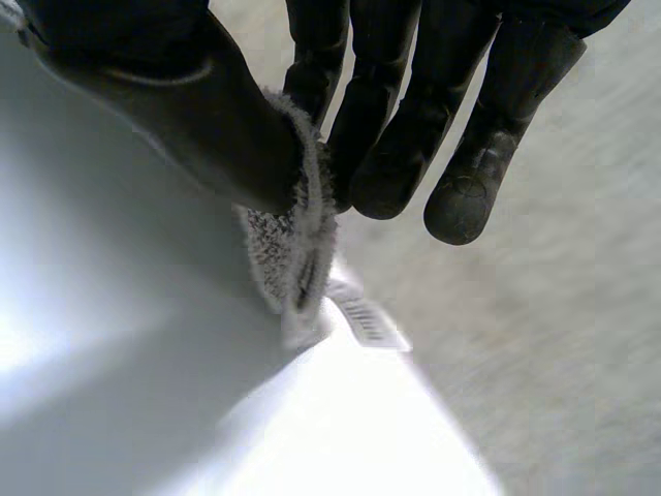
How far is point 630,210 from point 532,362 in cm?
22.2

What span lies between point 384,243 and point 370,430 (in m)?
0.264

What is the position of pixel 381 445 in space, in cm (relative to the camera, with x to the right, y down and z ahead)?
(5.7, 21.0, 42.2)

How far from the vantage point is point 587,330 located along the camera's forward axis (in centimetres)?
50.5

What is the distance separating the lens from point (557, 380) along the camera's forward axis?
524mm

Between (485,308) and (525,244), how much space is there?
0.099m

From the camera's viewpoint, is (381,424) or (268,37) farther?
(268,37)

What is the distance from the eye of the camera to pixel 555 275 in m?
0.514

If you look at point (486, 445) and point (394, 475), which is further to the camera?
point (486, 445)

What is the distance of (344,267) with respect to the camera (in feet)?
2.038

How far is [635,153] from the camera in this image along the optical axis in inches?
18.51

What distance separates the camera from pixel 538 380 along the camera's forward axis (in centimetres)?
53.2

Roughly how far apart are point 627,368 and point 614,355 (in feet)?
0.064

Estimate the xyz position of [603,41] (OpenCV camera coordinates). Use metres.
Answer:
(0.325, -0.238, 0.473)

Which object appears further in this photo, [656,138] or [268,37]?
[268,37]

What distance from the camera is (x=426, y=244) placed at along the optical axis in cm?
57.4

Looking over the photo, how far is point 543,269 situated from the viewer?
51.8cm
